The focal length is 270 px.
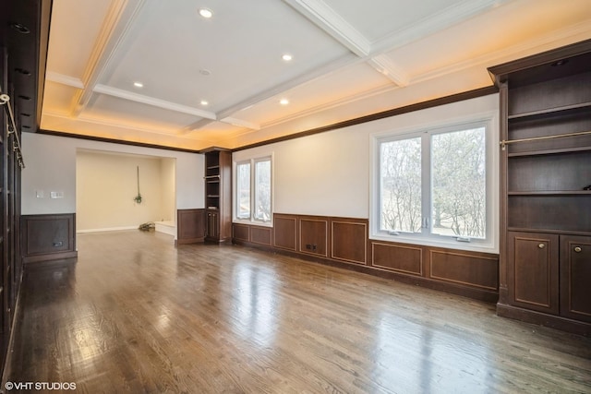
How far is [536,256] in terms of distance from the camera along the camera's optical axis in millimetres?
2785

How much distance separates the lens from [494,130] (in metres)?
3.29

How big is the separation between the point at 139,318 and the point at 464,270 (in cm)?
394

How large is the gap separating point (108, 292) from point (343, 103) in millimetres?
4672

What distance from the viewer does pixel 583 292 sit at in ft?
8.38

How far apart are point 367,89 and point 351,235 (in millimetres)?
2499

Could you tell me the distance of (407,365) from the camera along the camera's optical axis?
2070 millimetres

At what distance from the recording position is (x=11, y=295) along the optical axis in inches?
107

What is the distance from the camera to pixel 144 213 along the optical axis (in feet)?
35.4

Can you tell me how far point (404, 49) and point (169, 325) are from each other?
402cm

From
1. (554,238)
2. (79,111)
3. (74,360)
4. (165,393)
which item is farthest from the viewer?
(79,111)

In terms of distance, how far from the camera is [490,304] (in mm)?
3230

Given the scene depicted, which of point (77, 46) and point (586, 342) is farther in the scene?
point (77, 46)

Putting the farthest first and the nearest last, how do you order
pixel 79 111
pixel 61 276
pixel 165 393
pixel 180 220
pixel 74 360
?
pixel 180 220, pixel 79 111, pixel 61 276, pixel 74 360, pixel 165 393

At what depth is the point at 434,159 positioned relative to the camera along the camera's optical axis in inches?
151

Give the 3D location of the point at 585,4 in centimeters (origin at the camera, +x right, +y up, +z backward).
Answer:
(265, 176, -244)

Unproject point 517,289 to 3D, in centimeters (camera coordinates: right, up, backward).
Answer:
(239, -99, -288)

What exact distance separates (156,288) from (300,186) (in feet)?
10.6

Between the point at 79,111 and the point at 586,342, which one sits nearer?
the point at 586,342

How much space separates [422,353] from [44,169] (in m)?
7.19

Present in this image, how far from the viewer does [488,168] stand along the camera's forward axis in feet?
10.9

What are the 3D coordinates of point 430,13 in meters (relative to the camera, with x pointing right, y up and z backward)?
(1.29, 1.75, -2.54)

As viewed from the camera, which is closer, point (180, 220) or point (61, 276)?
point (61, 276)
